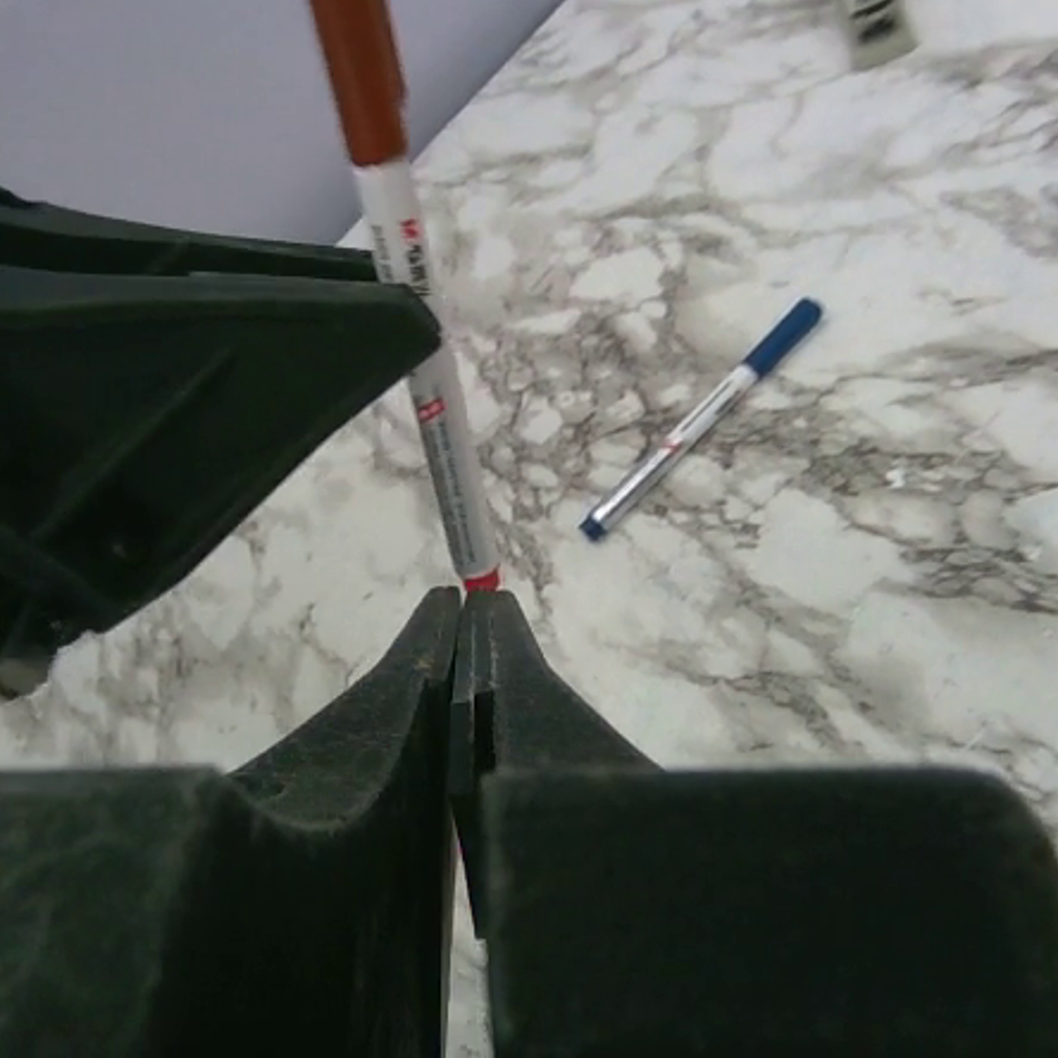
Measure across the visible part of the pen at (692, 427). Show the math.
True span ≈ 13.9 cm
Edges: (587, 533), (816, 304)
Span in pixels = sqrt((816 - 587)^2 + (533 - 304)^2) = 324 px
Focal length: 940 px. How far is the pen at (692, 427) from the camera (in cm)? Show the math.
Distance = focal length * true span / span in pixels = 940 * 13.9 / 324 = 40.3 cm
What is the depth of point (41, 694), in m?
0.54
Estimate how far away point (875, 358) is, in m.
0.38
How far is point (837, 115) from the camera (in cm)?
48.3
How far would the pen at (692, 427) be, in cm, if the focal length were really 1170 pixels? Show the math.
Distance = focal length * true span / span in pixels = 1170 * 13.9 / 324 = 50.2 cm
